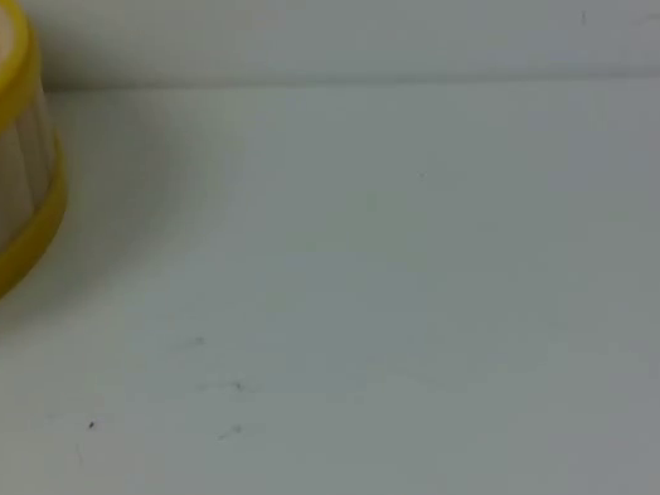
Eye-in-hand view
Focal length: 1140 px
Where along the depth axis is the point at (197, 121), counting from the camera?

55.5 centimeters.

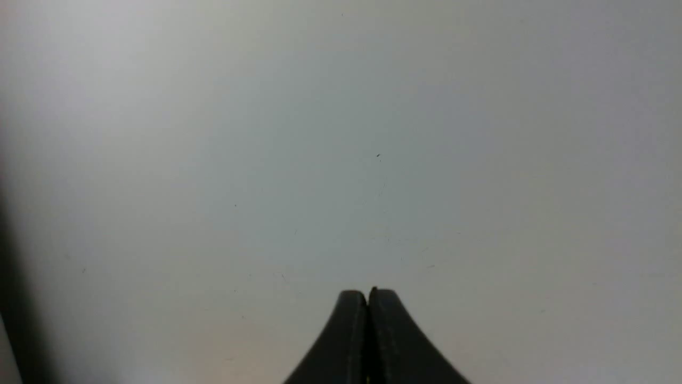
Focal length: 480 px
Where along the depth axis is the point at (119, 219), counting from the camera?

79.5 centimeters.

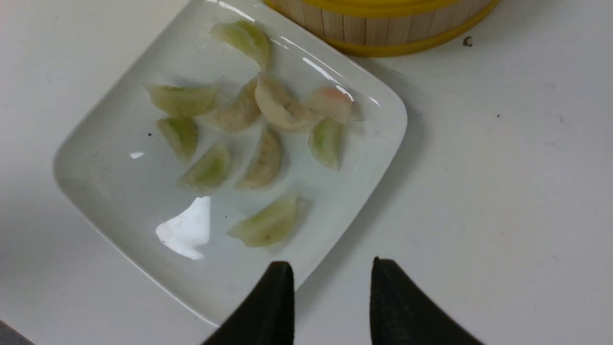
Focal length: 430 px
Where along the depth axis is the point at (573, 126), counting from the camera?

35.6 centimeters.

